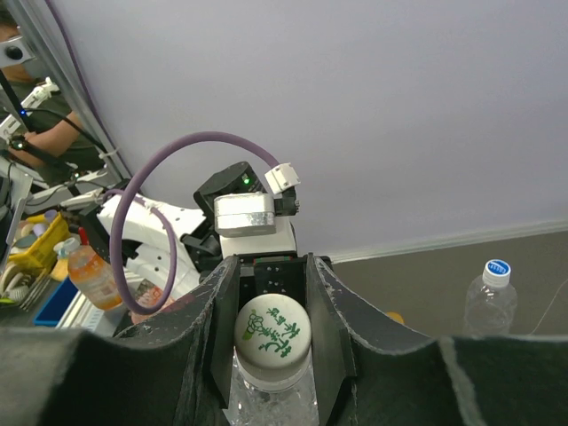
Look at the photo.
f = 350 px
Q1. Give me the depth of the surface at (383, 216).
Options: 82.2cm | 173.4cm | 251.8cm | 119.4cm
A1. 82.2cm

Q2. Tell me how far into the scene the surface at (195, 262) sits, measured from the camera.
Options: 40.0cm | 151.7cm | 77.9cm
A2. 40.0cm

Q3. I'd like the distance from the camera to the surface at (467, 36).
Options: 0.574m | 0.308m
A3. 0.574m

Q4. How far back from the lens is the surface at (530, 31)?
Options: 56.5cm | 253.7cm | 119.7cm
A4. 56.5cm

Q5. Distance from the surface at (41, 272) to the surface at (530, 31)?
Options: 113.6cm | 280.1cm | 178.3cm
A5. 280.1cm

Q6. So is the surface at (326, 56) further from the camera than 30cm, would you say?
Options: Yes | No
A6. Yes

